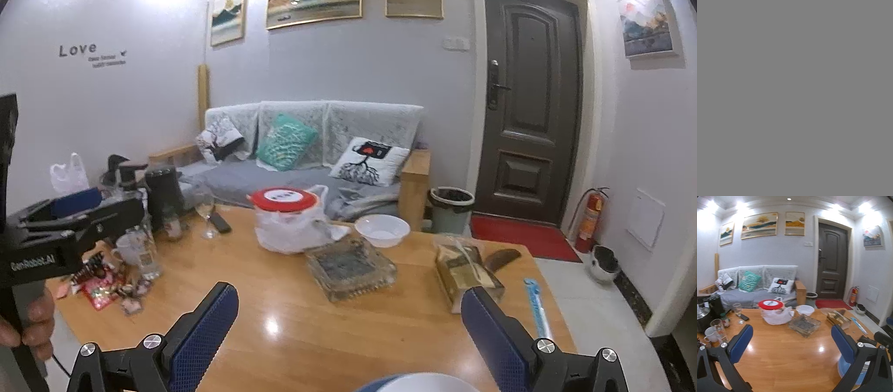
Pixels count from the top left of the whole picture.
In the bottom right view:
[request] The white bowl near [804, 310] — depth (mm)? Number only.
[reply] 761
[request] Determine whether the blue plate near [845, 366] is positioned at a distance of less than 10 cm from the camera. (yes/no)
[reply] no
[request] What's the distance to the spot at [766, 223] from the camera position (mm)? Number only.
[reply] 1463
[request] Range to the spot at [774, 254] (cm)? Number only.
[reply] 171.6
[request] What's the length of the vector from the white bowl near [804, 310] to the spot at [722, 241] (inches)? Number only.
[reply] 95.2
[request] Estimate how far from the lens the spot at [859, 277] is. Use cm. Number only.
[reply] 184.0
